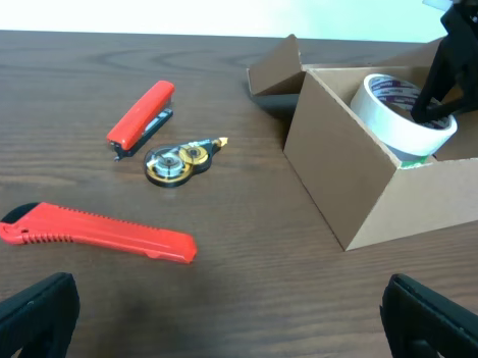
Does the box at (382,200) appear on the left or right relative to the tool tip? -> It's right for the box at (382,200).
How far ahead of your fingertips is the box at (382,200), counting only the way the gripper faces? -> I'd say 13.5 centimeters.
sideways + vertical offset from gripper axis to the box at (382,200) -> Shift 11.2 centimeters right and 4.9 centimeters down.
